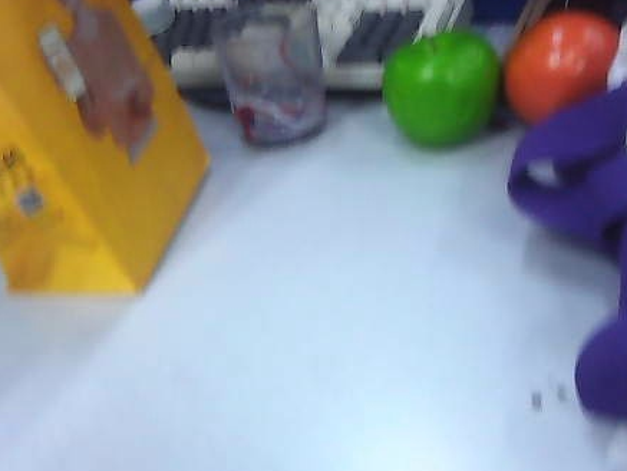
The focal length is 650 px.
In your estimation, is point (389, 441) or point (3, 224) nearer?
point (389, 441)

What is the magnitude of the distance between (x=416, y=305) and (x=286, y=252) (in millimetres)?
94

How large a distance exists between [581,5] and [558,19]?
56 mm

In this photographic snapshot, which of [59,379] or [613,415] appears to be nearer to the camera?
[613,415]

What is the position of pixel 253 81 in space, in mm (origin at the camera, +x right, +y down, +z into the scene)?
(-44, -112, 480)

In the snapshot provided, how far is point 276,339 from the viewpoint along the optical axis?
33.7 centimetres

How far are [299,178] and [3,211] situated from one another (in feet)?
0.643

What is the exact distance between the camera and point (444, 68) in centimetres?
42.6

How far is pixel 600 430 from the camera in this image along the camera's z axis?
0.871ft

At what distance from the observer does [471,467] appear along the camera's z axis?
0.261 m

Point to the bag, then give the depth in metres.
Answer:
(9, 106), 0.312 metres

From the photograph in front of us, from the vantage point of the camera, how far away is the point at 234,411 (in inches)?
11.92

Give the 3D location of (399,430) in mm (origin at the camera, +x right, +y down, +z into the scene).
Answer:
(37, 84, 280)

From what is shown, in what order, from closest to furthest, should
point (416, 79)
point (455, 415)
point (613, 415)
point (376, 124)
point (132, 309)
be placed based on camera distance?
1. point (613, 415)
2. point (455, 415)
3. point (132, 309)
4. point (416, 79)
5. point (376, 124)

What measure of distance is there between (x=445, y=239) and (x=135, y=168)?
18.8 centimetres

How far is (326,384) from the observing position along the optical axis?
30.7 centimetres

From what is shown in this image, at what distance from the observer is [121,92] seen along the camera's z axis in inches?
14.90

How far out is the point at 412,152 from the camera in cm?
46.9
